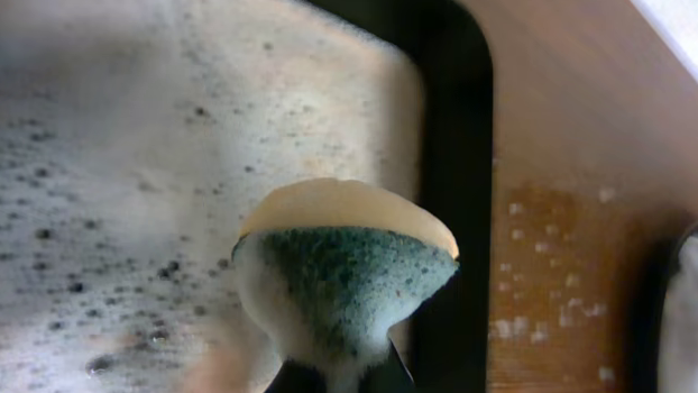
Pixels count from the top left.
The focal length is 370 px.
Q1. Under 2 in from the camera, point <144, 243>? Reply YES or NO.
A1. NO

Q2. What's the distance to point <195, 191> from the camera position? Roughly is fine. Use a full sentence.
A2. The distance from the camera to point <195, 191> comes out to 5 in.

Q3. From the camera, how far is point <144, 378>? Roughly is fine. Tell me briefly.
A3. The image puts point <144, 378> at a depth of 4 in.

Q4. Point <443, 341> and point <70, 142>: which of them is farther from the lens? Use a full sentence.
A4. Of point <443, 341> and point <70, 142>, the more remote from the camera is point <443, 341>.

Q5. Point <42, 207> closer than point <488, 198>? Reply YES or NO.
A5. YES

